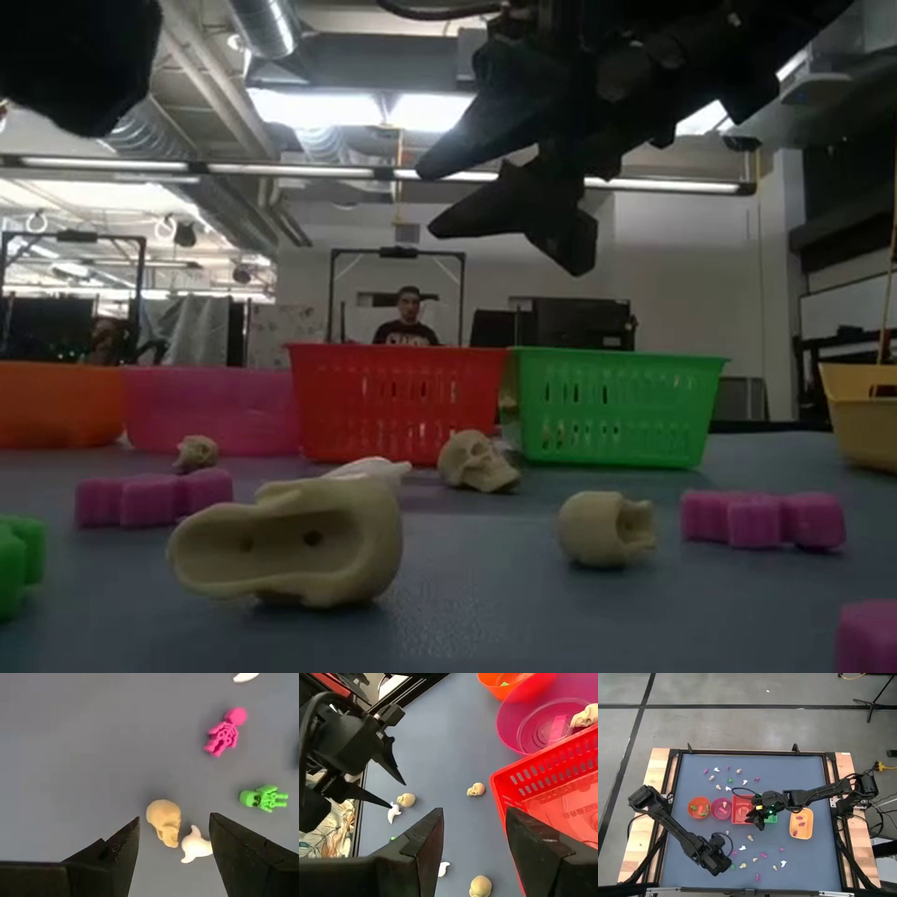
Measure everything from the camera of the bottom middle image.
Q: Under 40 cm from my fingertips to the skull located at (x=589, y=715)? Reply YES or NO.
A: YES
